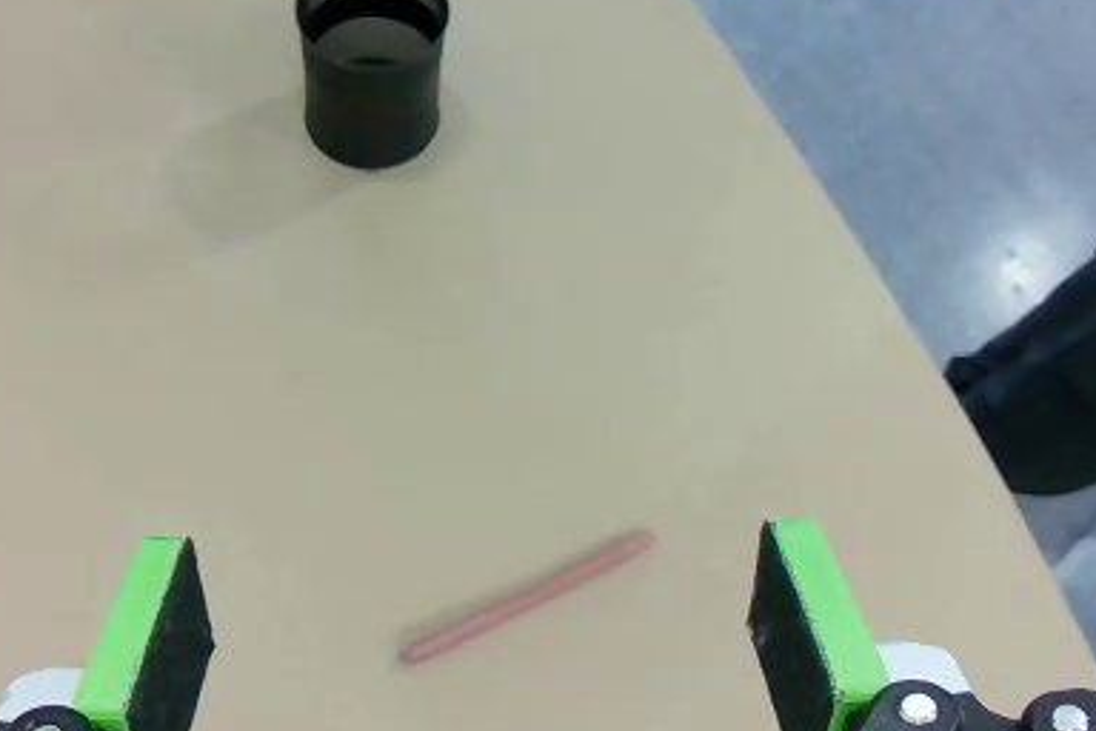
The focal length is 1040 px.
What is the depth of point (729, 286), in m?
0.590
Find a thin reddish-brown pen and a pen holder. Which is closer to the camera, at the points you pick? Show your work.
Thin reddish-brown pen: pixel (637, 541), depth ≈ 51.5 cm
Pen holder: pixel (369, 7), depth ≈ 57.2 cm
Compare the depths: 51.5 < 57.2
Closer: thin reddish-brown pen
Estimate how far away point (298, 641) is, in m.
0.484
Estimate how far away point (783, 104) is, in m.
1.825
